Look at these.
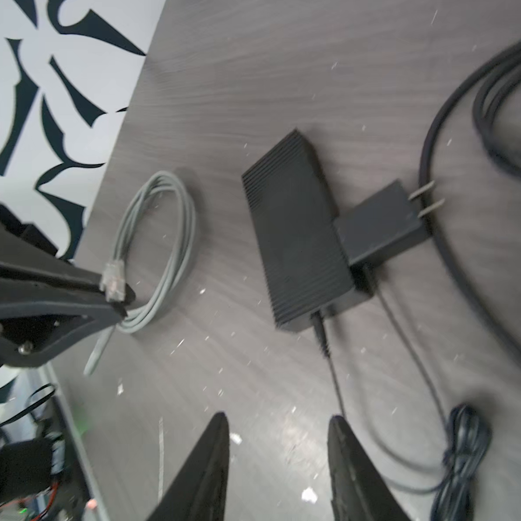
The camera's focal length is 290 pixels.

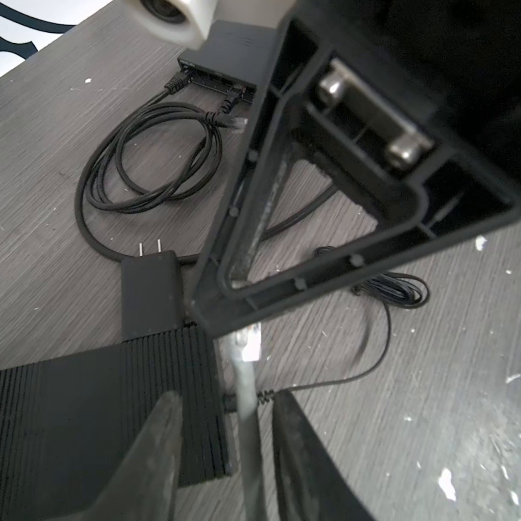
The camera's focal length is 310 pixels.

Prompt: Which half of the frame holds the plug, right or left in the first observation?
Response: right

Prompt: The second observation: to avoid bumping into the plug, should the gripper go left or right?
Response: right

